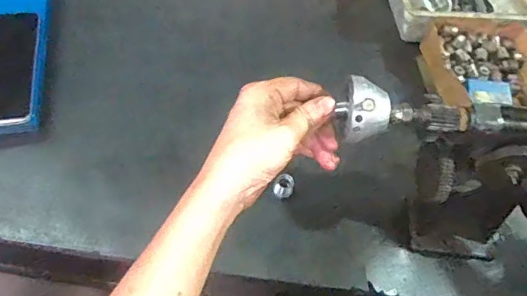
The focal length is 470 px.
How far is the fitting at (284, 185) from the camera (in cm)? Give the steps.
Opposite edges: (283, 173), (283, 200)
True span ≈ 2.8 cm
Span in pixels = 200 - 173 = 27 px
Distance = focal length * true span / span in pixels = 470 * 2.8 / 27 = 48.7 cm
